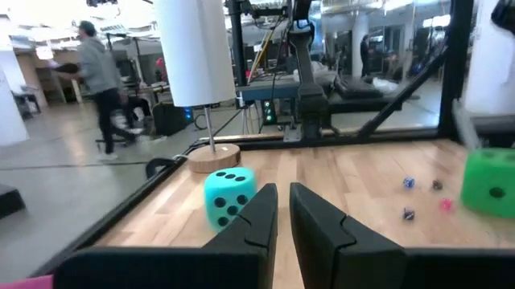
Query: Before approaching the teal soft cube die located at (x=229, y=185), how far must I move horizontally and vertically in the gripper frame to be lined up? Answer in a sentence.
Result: The gripper should go 5.5 centimetres to the left and 13.0 centimetres down.
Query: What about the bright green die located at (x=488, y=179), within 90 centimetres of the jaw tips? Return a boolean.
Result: true
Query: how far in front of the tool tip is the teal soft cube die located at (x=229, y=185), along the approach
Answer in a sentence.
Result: The teal soft cube die located at (x=229, y=185) lies ahead of the gripper tips, along the gripper axis, by 24.8 centimetres.
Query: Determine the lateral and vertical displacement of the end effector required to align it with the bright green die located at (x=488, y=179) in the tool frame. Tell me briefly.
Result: Shift 31.9 centimetres to the right and 11.5 centimetres down.
